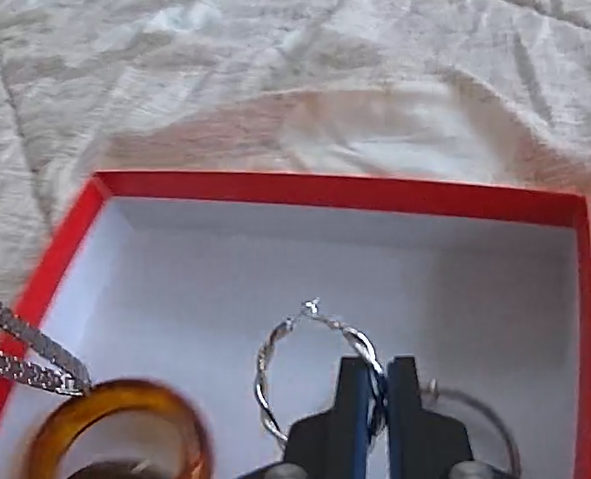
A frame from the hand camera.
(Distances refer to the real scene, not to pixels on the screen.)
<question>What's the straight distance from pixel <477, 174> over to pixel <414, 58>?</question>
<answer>approx. 3.0 in</answer>
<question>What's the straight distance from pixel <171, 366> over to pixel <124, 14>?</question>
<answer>approx. 13.9 in</answer>
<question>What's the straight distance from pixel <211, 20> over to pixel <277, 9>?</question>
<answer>approx. 1.9 in</answer>
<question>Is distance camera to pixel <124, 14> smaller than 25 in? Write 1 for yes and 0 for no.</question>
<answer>1</answer>
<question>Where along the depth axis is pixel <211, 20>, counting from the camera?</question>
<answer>approx. 14.5 in</answer>
